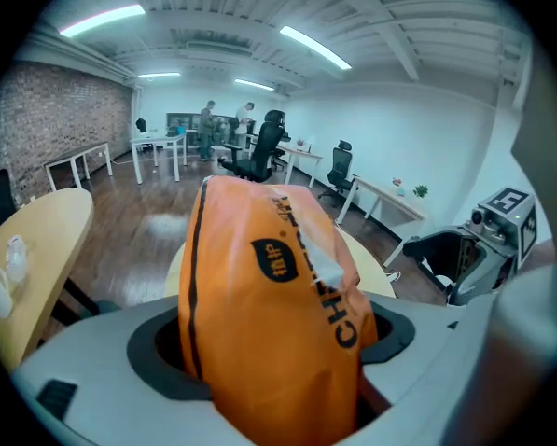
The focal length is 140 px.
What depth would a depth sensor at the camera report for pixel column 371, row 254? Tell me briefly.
I'd say 1.63 m.
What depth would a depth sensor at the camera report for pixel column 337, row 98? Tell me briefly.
I'd say 2.48 m.
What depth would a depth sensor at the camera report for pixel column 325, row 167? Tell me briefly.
I'd say 3.33 m.
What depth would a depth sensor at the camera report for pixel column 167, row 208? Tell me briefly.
I'd say 1.50 m.
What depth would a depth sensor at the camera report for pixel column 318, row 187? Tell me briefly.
I'd say 3.40 m.
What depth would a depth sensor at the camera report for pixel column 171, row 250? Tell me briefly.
I'd say 1.06 m.
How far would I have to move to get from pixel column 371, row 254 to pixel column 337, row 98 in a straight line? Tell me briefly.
approx 3.45 m
